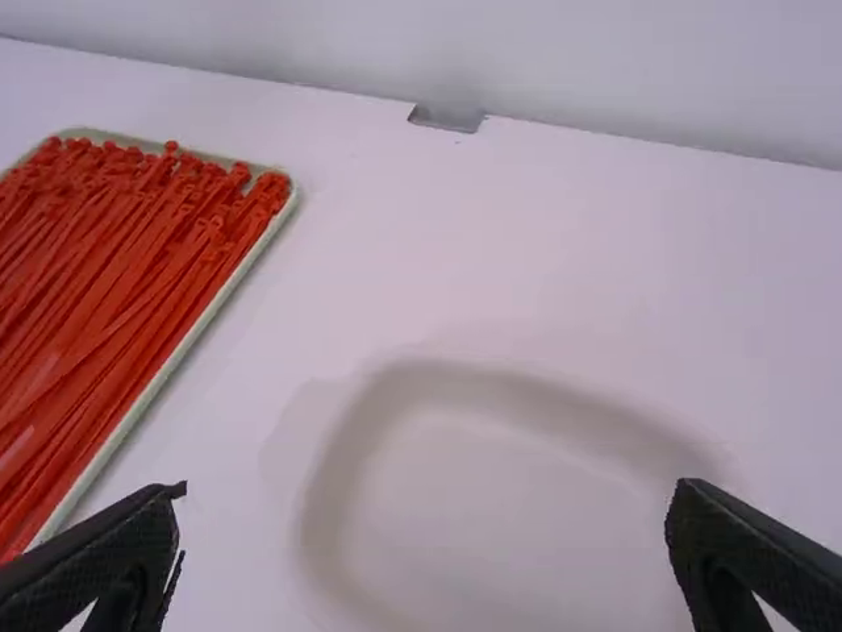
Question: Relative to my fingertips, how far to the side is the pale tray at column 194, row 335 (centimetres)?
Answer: My estimate is 14.6 cm to the left.

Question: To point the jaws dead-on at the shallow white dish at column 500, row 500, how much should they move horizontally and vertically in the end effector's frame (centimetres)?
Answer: Shift 3.8 cm to the right and 12.3 cm down.

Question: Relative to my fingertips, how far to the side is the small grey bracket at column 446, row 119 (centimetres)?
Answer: My estimate is 1.9 cm to the right.

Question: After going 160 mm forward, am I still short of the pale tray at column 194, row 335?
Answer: yes

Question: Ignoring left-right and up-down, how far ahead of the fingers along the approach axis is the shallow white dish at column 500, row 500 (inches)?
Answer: 4.9 in ahead.

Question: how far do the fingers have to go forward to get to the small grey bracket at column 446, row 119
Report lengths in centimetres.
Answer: That'd be 43.3 cm.

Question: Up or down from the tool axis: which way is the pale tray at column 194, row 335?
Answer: In gripper coordinates, pointing straight at the pale tray at column 194, row 335 requires the gripper to move down.

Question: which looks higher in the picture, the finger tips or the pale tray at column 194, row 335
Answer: In the picture, the pale tray at column 194, row 335 appears higher than the finger tips.

